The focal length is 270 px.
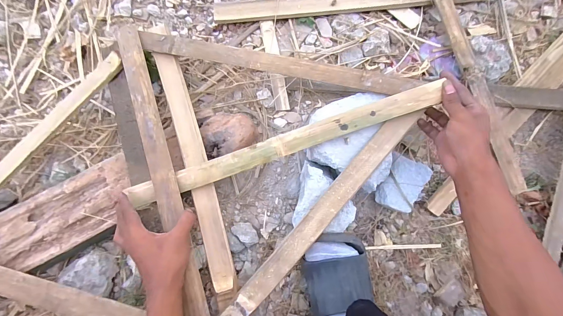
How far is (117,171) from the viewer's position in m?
0.459

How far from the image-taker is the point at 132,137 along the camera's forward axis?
443 millimetres

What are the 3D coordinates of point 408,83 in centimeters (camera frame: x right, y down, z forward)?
(19.4, -11.4, 41.7)

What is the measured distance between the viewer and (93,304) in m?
0.379

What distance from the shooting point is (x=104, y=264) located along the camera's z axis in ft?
1.521

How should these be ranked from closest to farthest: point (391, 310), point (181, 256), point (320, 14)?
point (181, 256) → point (391, 310) → point (320, 14)

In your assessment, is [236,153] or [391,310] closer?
[236,153]

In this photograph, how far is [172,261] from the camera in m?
0.350

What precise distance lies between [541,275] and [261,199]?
376mm

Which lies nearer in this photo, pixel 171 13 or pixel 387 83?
pixel 387 83

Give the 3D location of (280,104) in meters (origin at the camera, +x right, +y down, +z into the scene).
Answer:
(-0.002, -0.100, 0.511)

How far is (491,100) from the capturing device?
472 millimetres

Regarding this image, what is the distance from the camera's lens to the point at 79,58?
51.3cm

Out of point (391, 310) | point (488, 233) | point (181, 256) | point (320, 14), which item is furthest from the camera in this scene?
point (320, 14)

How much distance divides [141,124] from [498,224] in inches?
19.30

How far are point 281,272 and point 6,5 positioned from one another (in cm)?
72.9

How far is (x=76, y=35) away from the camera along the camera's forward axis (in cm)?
51.9

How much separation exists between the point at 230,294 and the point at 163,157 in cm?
22.4

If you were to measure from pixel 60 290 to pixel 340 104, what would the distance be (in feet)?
1.618

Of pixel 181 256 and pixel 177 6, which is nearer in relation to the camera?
pixel 181 256

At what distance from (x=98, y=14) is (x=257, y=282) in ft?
1.873

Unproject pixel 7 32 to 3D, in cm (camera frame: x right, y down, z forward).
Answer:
(-53.2, -24.4, 52.9)

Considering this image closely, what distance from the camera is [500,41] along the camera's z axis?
490 millimetres
